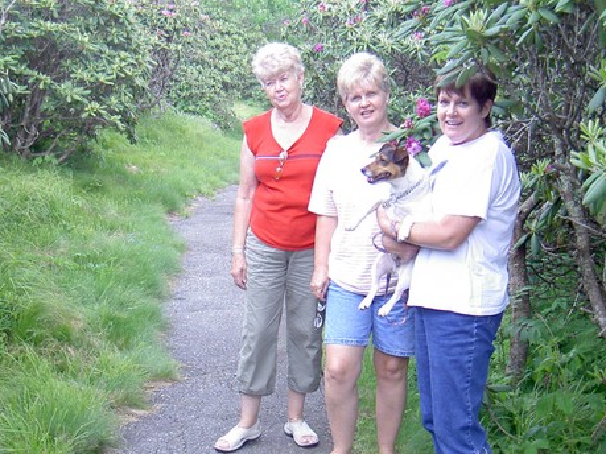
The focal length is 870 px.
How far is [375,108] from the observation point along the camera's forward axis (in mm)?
3745

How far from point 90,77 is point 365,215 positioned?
6.27 meters

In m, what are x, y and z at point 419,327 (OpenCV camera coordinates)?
(0.44, 0.38, 3.32)

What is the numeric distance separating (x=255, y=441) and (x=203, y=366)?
1.25 metres

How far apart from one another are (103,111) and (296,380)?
567cm

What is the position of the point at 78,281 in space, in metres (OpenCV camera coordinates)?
(-1.59, 0.39, 6.15)

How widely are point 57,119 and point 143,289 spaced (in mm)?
3543

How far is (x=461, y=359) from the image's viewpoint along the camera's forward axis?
10.3 feet

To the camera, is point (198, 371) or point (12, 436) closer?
point (12, 436)

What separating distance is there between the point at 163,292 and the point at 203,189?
5.75 meters

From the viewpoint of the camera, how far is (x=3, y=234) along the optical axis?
21.9 ft

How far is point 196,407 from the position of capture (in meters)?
5.06

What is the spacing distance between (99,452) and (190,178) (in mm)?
8647

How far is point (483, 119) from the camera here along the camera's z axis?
3.17 metres

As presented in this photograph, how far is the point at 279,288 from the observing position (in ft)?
14.2

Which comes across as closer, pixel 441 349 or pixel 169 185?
pixel 441 349

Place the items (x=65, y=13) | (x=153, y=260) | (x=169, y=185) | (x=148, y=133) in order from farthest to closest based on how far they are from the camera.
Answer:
(x=148, y=133)
(x=169, y=185)
(x=65, y=13)
(x=153, y=260)

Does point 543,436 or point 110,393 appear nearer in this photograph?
point 543,436

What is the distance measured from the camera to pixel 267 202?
4231 mm

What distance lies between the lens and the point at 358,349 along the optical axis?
388 cm

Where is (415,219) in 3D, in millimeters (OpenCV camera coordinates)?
(419, -28, 3256)

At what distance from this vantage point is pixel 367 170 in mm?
3352

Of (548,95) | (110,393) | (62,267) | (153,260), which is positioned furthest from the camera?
(153,260)
